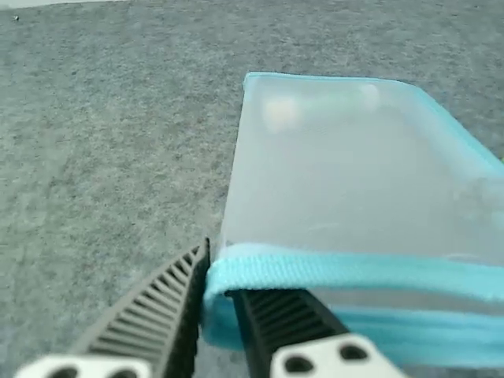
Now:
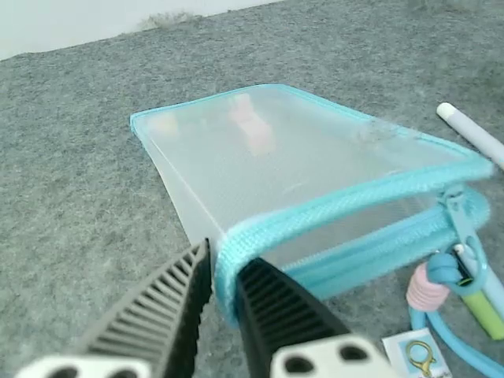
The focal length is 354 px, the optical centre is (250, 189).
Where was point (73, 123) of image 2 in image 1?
[198, 71]
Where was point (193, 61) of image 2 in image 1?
[325, 29]
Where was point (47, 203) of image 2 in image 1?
[167, 144]
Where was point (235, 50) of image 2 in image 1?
[372, 23]
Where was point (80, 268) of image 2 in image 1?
[191, 213]
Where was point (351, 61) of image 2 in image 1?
out of view
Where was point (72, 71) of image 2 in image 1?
[202, 19]
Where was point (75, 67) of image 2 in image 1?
[205, 15]
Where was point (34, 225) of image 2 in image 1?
[153, 162]
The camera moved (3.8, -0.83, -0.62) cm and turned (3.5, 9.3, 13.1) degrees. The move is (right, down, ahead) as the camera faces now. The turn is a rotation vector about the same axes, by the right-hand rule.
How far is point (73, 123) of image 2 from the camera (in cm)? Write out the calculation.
Match in image 1: (198, 71)
Lens distortion: small
With the camera's turn undone = (198, 71) rotated by (-3.5, -9.3, -13.1) degrees = (115, 112)
Shift in x = 115 - 73 = 42 px
Pixels from centre = 115 - 250 = -135 px
Depth = (focal length * move right - pixels from centre * move ahead) / shift = (354 * 3.8 - (-135) * (-0.62)) / 42 = (1345.2 - 83.7) / 42 = 1261.5 / 42 = 30.0 cm
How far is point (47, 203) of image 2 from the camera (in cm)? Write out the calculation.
Match in image 1: (167, 144)
Lens distortion: small
With the camera's turn undone = (167, 144) rotated by (-3.5, -9.3, -13.1) degrees = (98, 192)
Shift in x = 98 - 47 = 51 px
Pixels from centre = 98 - 250 = -152 px
Depth = (focal length * move right - pixels from centre * move ahead) / shift = (354 * 3.8 - (-152) * (-0.62)) / 51 = (1345.2 - 94.24) / 51 = 1250.96 / 51 = 24.5 cm
